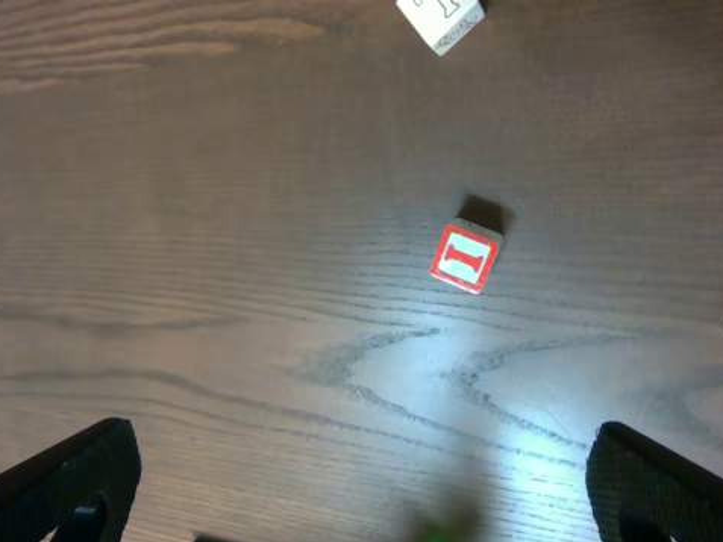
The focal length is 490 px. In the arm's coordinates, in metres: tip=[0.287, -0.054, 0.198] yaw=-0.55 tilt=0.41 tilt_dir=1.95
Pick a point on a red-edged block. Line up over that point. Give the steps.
Red-edged block: at (467, 252)
Where the gripper would land: (466, 269)
Gap right in the image ≈ 0.000 m
Gap up in the image ≈ 0.009 m
Image right, in the arm's axes = (cos(yaw), sin(yaw)) = (cos(-0.55), sin(-0.55)) = (0.853, -0.523)
Image up, in the arm's axes = (-sin(yaw), cos(yaw)) = (0.523, 0.853)
Move = gap right * image right + gap up * image up = 0.000 * (0.853, -0.523) + 0.009 * (0.523, 0.853) = (0.005, 0.008) m
Target = tip + move = (0.287, -0.054) + (0.005, 0.008) = (0.292, -0.046) m
Distance to move = sqrt(0.005^2 + 0.008^2) = 0.009 m
Already lined up (within 0.02 m)? 0.009 < 0.02, so yes
